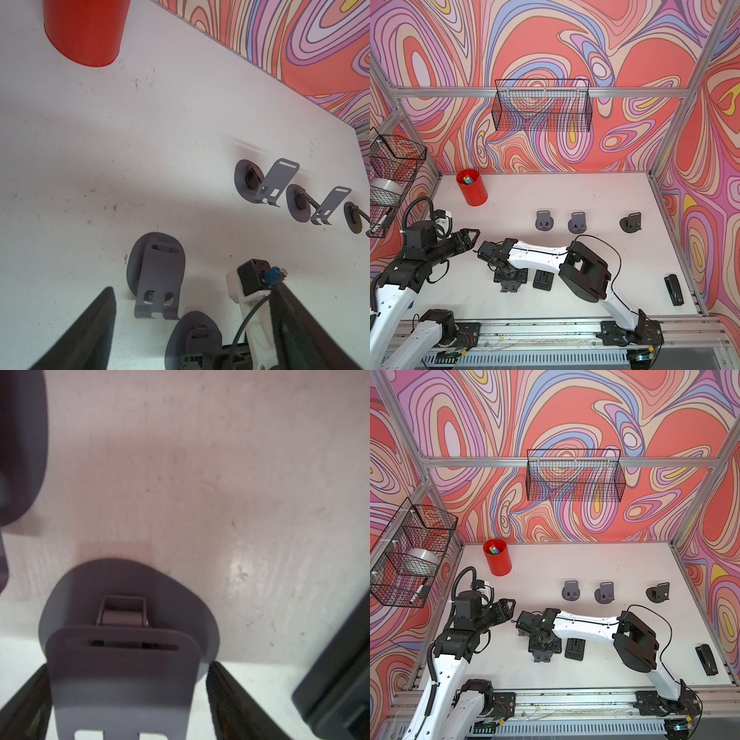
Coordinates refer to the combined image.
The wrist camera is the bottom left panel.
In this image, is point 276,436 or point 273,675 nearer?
point 276,436

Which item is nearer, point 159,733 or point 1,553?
point 1,553

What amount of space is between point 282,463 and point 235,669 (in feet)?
0.291

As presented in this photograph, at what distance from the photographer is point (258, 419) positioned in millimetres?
75

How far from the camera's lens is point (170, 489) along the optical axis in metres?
0.079

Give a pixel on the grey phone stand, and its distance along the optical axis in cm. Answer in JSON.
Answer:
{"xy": [122, 693], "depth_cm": 8.5}

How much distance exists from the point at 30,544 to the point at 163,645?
0.067m

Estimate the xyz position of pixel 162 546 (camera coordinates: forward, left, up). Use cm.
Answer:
(8.7, 1.0, 0.3)

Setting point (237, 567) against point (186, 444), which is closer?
point (186, 444)

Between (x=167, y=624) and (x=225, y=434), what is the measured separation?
0.238 feet

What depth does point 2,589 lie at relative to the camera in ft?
0.207

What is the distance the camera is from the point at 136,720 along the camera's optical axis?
0.092 m

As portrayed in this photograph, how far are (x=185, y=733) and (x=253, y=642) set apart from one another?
0.048m

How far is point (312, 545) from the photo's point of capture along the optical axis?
0.094 metres

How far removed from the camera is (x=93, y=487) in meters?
0.075

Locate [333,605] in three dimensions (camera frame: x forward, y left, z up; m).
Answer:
(0.106, -0.058, -0.019)

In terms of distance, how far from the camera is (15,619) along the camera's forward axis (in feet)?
0.305

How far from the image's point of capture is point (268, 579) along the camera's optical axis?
0.323ft
